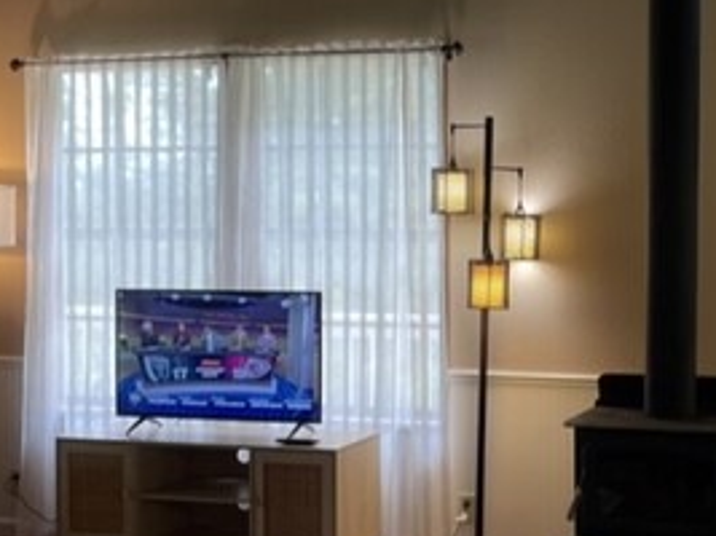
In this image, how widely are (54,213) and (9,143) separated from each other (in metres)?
0.43

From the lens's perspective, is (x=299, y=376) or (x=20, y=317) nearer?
(x=299, y=376)

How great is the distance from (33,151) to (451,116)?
1.87 m

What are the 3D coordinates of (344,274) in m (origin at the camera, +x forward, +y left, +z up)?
(5.16, 0.05, -0.03)

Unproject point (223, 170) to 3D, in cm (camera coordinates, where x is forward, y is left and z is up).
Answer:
(535, 53, 40)

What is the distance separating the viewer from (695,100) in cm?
382

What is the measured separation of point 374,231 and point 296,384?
674 mm

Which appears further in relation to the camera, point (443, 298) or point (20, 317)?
point (20, 317)

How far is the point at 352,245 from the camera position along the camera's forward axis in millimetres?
5142

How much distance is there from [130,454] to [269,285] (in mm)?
844

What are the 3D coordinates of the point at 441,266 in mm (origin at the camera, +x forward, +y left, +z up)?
(5001, -326, 6)

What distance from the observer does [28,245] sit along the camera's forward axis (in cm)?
575

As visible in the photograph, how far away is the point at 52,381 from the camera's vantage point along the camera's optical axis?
18.6 feet

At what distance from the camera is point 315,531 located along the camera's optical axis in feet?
15.4

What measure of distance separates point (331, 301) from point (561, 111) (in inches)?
47.0

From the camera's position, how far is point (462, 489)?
5044 mm

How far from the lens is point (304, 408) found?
4.92m

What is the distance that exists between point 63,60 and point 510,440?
2485 mm

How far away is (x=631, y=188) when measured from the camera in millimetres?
4722

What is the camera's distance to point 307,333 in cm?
490
